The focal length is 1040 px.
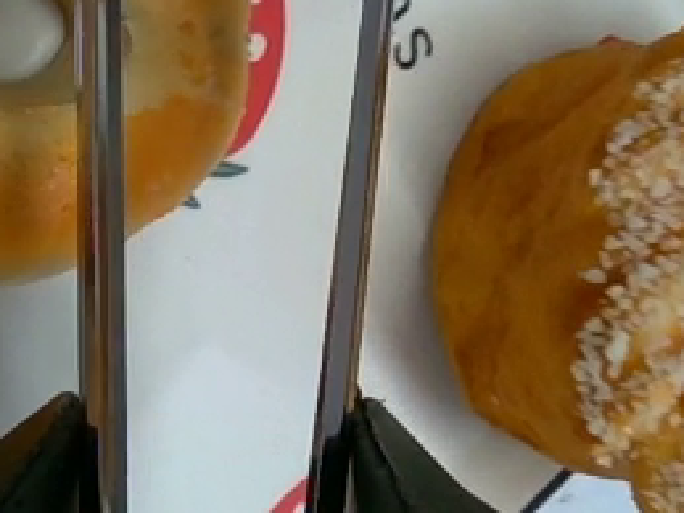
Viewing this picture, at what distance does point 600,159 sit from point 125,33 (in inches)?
3.84

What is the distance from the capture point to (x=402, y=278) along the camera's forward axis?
0.888 ft

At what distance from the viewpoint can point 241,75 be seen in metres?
0.20

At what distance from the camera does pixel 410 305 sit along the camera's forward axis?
0.27 meters

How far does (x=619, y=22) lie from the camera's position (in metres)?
0.29

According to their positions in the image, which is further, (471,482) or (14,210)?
(471,482)

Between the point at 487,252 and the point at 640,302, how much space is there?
0.176 feet

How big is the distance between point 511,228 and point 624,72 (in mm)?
43

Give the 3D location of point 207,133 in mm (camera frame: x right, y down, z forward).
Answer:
(-25, -23, 193)

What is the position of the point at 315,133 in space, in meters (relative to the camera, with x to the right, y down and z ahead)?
(-0.007, -0.029, 0.249)

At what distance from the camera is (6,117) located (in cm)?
17.3

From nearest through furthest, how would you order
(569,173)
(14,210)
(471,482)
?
1. (14,210)
2. (569,173)
3. (471,482)

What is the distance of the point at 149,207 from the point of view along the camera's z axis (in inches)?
7.49

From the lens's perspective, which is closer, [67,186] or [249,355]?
[67,186]

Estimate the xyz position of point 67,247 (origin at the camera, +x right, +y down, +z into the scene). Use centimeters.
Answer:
(-4.9, -0.2, 18.3)

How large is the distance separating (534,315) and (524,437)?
5.1cm

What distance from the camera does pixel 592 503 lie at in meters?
0.33

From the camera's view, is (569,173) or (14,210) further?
(569,173)

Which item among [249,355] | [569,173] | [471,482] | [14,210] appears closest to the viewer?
[14,210]

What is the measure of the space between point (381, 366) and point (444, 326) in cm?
1.9

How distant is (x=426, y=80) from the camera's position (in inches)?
10.32

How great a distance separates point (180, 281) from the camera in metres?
0.24

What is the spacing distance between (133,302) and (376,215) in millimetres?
67
